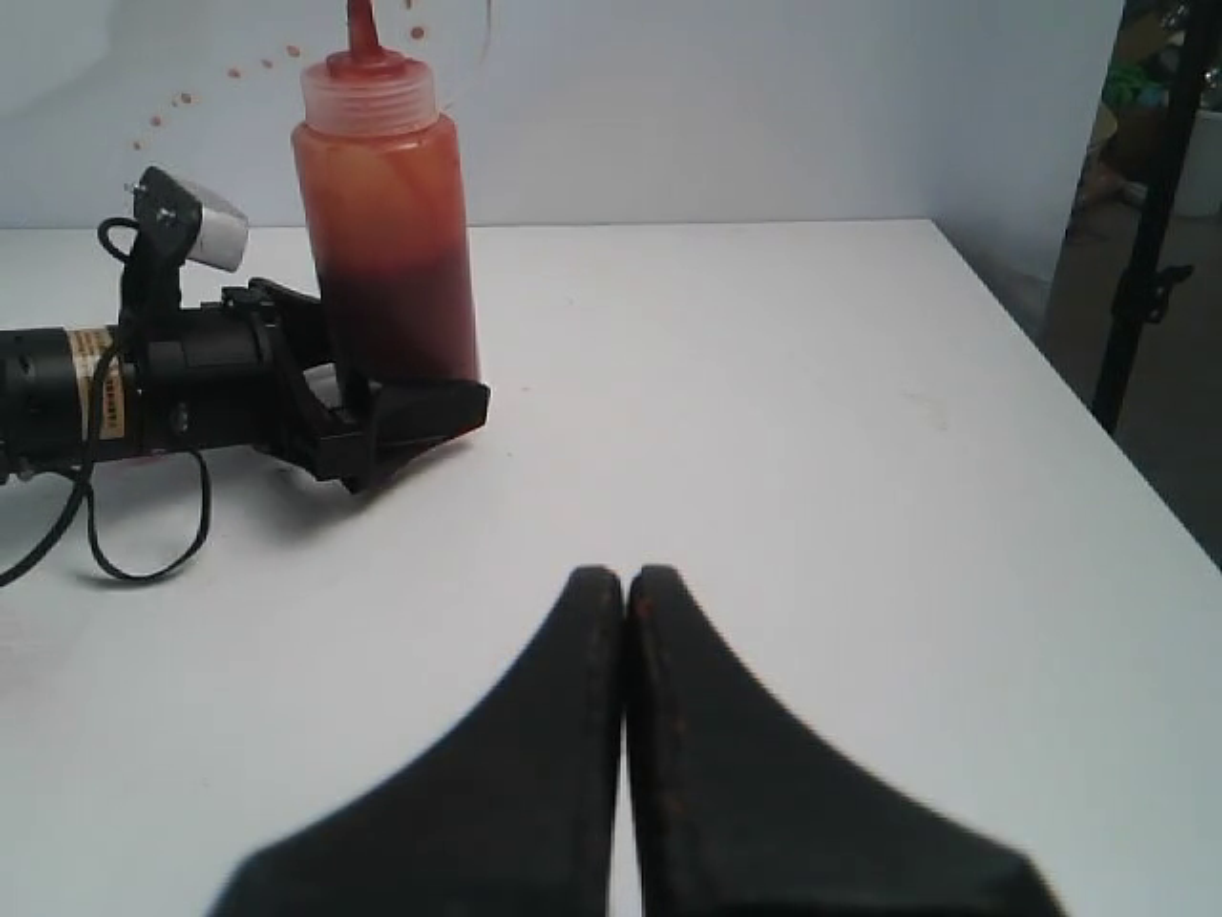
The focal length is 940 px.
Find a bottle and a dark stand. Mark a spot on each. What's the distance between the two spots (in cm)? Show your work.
Bottle: at (386, 230), depth ~ 42.9 cm
Dark stand: at (1146, 251), depth ~ 71.8 cm
Difference in the image plane ~ 50.8 cm
Depth difference = 71.8 - 42.9 = 28.9 cm
Straight-line distance = sqrt(difference in the image plane**2 + depth difference**2) = sqrt(50.8**2 + 28.9**2) = 58.4 cm
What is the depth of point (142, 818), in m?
0.30
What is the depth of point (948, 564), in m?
0.39
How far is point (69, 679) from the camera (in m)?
0.34
